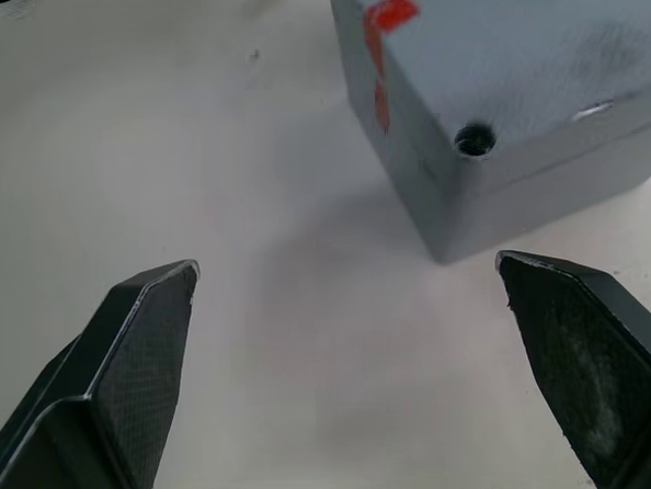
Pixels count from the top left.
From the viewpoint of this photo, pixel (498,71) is 3.5 in away.
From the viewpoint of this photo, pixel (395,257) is 5.7 in away.
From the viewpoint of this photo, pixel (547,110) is 3.2 in away.
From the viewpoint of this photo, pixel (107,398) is 2.3 in away.
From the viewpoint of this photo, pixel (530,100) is 3.3 in away.
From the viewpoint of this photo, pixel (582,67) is 3.4 in away.
